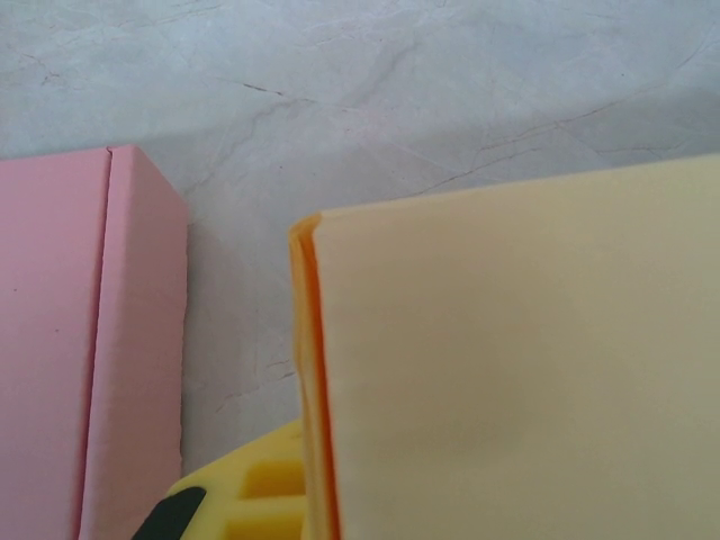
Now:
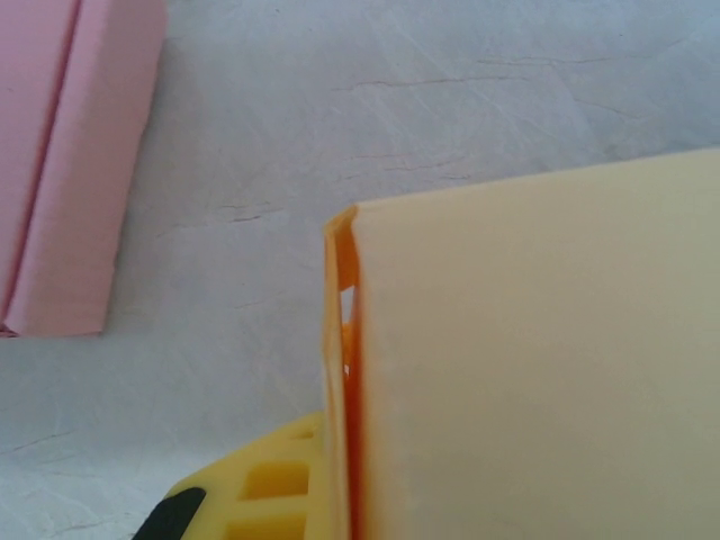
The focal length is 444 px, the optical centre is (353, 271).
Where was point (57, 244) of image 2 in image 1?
[114, 465]
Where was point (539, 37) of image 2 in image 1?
[537, 106]
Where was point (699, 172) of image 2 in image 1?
out of view
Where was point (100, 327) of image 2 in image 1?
hidden
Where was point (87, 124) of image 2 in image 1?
[123, 340]
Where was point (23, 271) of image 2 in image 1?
[85, 504]
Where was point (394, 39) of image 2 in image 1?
[394, 156]
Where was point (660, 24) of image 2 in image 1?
[661, 50]
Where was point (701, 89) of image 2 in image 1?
out of view
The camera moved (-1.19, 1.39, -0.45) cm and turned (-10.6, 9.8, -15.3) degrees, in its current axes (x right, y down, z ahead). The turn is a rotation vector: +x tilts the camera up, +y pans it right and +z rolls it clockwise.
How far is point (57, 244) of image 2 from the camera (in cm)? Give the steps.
Same point in image 1: (114, 465)
Lens distortion: small
With the camera's turn undone = (114, 465) rotated by (10.6, -9.8, 15.3) degrees = (-15, 308)
Shift in x = -15 − 57 = -72 px
Pixels from centre = -15 − 353 = -368 px
Depth = (focal length × move right − pixels from centre × move ahead) / shift = (444 × (-1.19) − (-368) × (-0.45)) / (-72) = (-528.36 − 165.6) / (-72) = -693.96 / (-72) = 9.6 cm
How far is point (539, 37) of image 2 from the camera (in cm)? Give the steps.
Same point in image 1: (537, 106)
Lens distortion: small
With the camera's turn undone = (537, 106) rotated by (10.6, -9.8, 15.3) degrees = (512, 67)
Shift in y = 67 − 37 = 30 px
Pixels from centre = 67 − 271 = -204 px
Depth = (focal length × move down − pixels from centre × move ahead) / shift = (444 × 1.39 − (-204) × (-0.45)) / 30 = (617.16 − 91.8) / 30 = 525.36 / 30 = 17.5 cm
